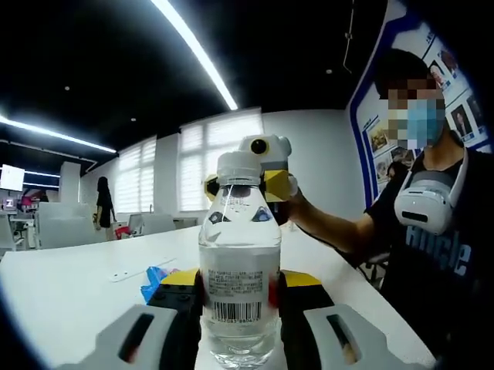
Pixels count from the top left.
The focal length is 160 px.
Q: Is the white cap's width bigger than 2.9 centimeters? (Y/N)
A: N
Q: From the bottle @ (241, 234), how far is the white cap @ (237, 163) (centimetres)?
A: 4.2 centimeters
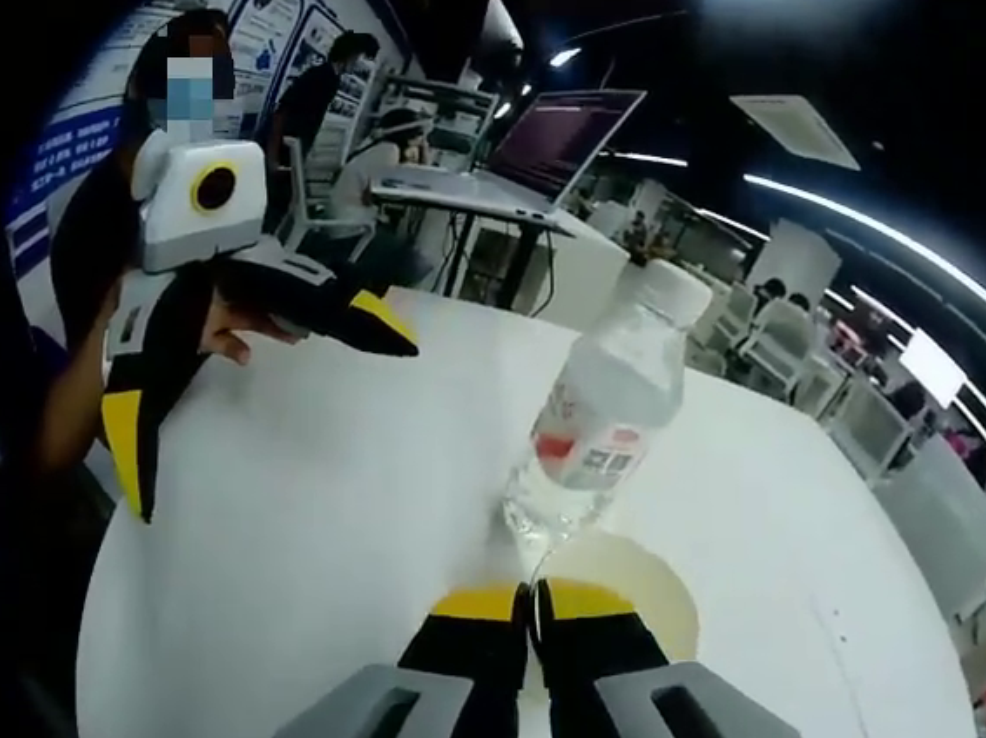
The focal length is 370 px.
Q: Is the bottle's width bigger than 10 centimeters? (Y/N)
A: N
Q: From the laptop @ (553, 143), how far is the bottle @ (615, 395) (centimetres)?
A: 51.6 centimeters
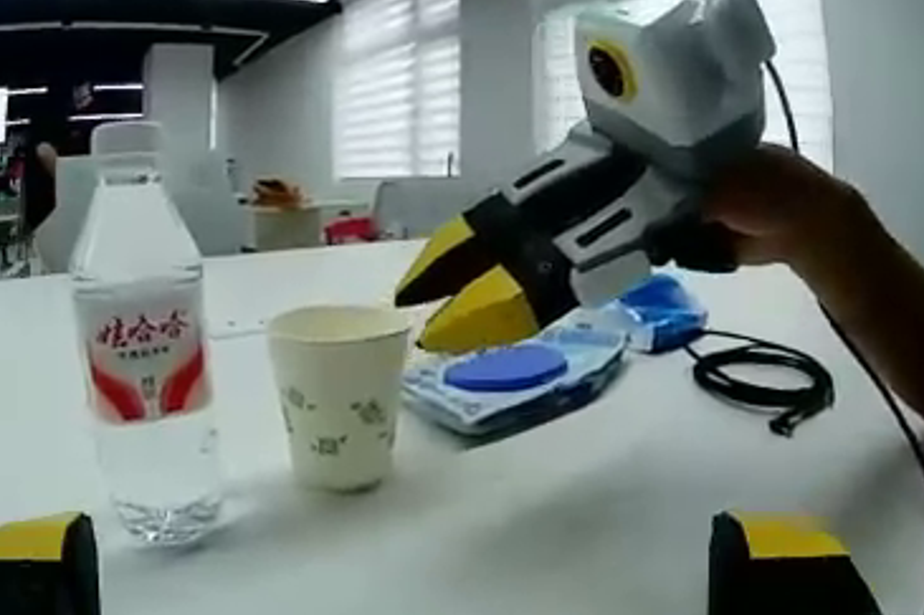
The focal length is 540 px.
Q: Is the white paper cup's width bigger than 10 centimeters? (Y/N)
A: N
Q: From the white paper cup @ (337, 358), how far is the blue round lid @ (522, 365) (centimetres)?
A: 19.7 centimeters
